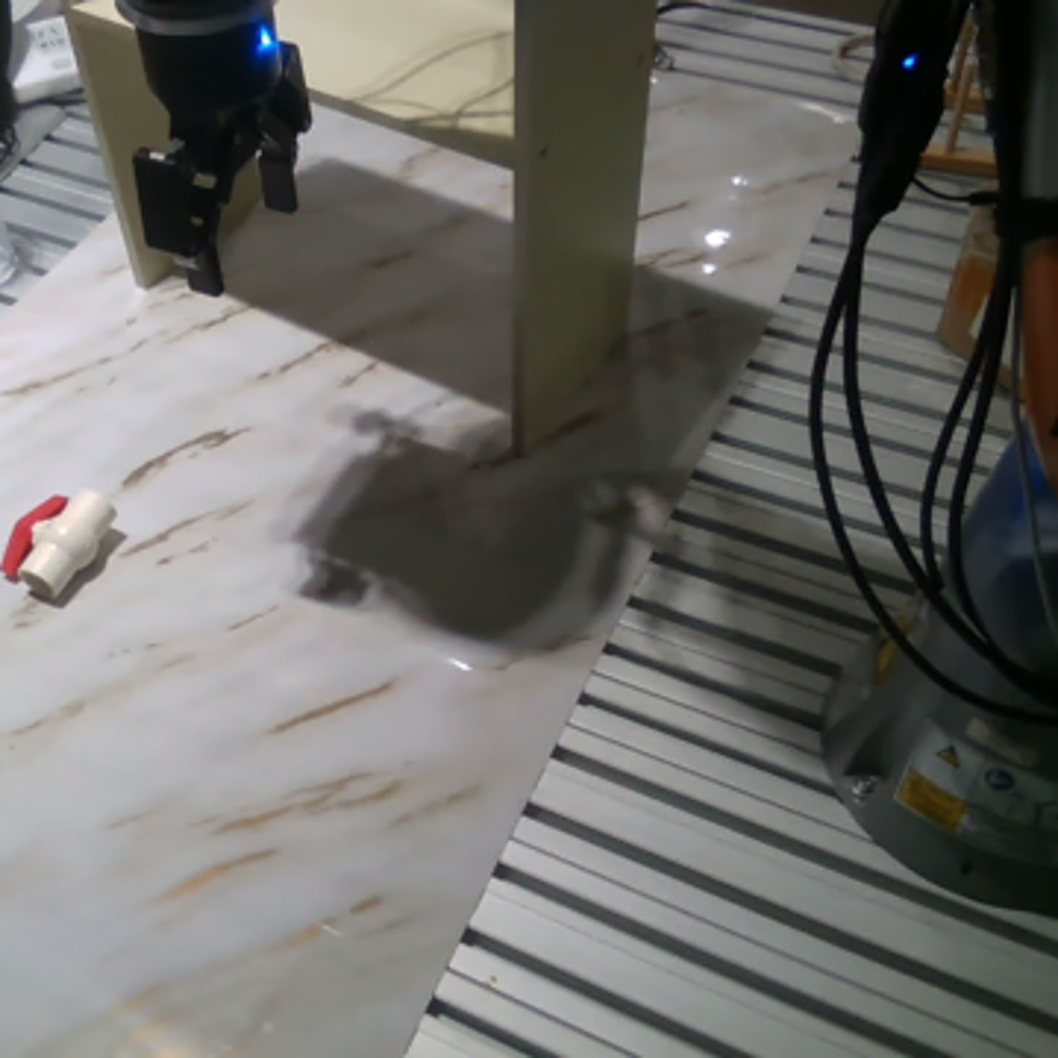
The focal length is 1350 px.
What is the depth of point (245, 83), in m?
0.724
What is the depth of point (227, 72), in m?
0.715
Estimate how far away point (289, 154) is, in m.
0.831
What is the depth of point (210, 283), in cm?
80.4
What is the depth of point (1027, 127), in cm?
50.0
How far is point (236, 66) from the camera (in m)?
0.714
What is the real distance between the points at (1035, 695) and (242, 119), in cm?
52.5
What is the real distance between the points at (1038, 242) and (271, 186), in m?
0.491
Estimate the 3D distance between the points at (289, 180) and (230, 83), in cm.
12.8
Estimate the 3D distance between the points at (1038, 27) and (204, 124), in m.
0.428
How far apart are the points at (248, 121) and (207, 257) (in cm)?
8.1
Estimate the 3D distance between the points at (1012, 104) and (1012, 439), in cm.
12.9
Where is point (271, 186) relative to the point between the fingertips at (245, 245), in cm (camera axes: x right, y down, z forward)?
1.5, -4.0, 1.4
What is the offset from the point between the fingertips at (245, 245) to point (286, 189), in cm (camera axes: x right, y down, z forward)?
2.5, -3.7, 1.0
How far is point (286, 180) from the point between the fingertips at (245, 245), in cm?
4.9
